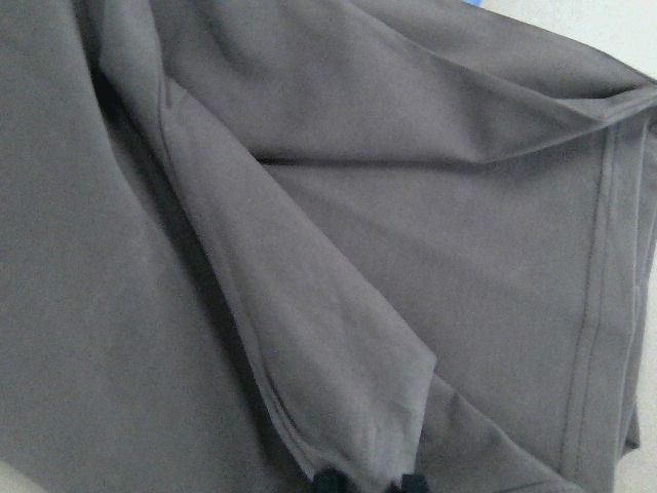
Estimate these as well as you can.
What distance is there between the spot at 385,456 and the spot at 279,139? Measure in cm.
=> Around 13 centimeters.
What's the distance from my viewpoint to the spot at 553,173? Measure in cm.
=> Close to 22 centimeters.
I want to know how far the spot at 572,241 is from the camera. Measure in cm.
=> That's 22 centimeters.
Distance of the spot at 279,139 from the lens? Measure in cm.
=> Approximately 21 centimeters.
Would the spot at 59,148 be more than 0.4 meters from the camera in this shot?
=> No
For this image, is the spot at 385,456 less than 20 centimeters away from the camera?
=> Yes
